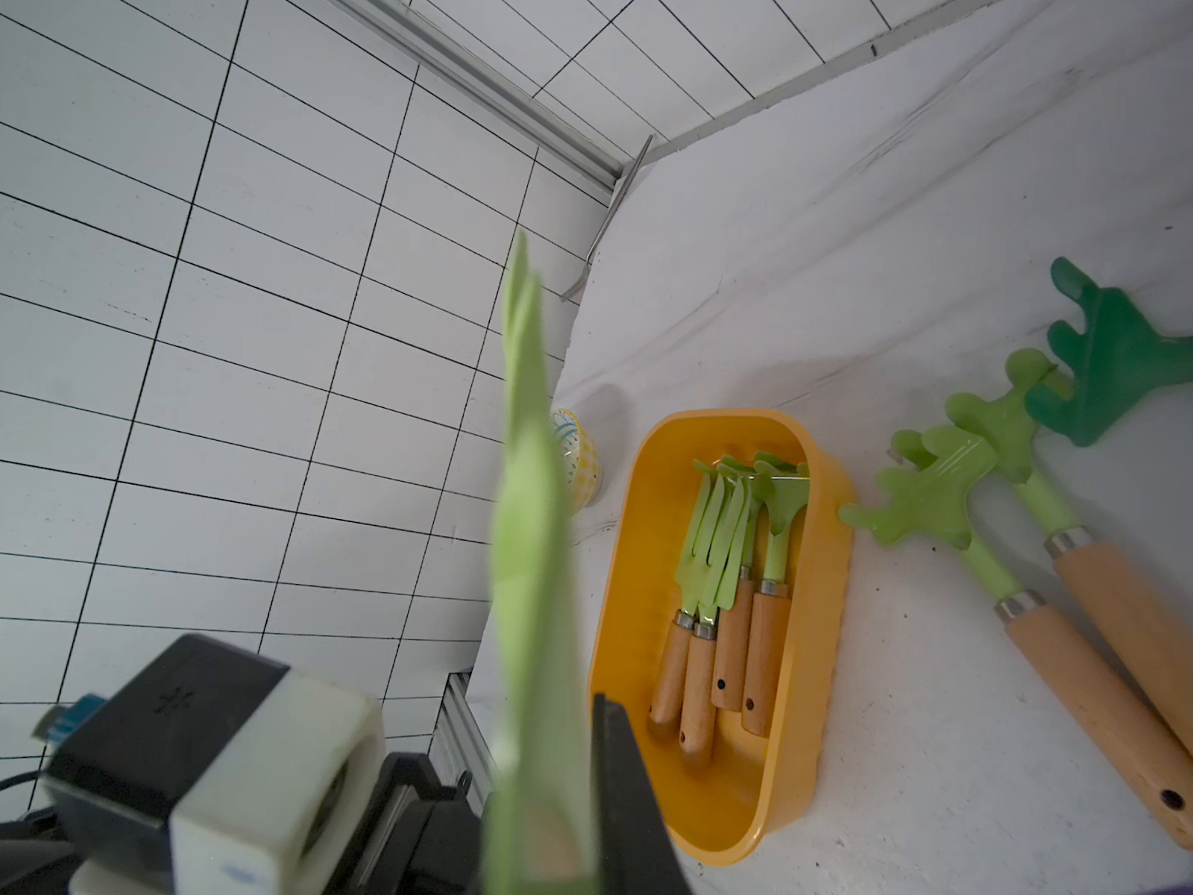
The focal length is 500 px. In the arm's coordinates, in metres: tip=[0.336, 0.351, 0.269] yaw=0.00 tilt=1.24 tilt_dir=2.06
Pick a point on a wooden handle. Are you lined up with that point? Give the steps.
Wooden handle: at (1149, 750)
Spot straight below the gripper: (1041, 749)
Gap right in the picture ≈ 0.038 m
Gap up in the picture ≈ -0.001 m
Picture right, in the arm's axes = (cos(yaw), sin(yaw)) = (cos(0.00), sin(0.00)) = (1.000, 0.000)
Picture up, in the arm's axes = (-sin(yaw), cos(yaw)) = (0.000, 1.000)
Move = gap right × picture right + gap up × picture up = 0.038 × (1.000, 0.000) + (-0.001) × (0.000, 1.000) = (0.038, -0.001) m
Target = tip + move = (0.336, 0.351) + (0.038, -0.001) = (0.374, 0.350) m
Length of the move = √(0.038² + (-0.001)²) = 0.038 m
Lined up (within 0.02 m)? 0.038 ≥ 0.02, so no
